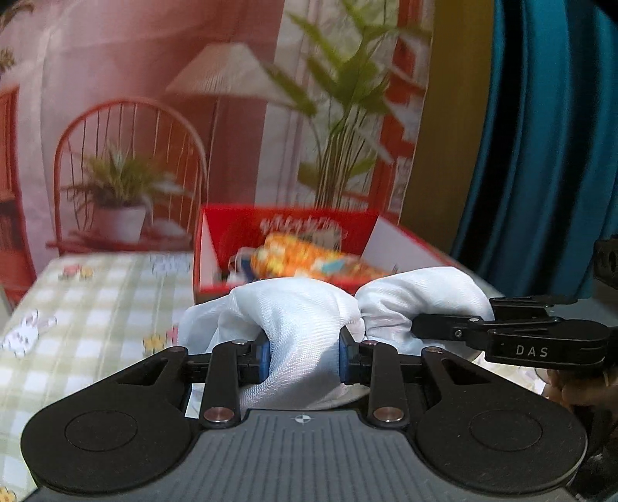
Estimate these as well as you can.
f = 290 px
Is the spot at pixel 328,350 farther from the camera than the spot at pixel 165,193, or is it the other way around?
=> the spot at pixel 165,193
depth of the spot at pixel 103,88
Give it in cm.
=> approx. 42.0 centimetres
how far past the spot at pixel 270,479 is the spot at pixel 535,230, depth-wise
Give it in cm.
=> approx. 49.2 centimetres
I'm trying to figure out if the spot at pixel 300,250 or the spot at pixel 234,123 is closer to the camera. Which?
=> the spot at pixel 300,250
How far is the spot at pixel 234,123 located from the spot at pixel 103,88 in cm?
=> approx. 31.9 centimetres
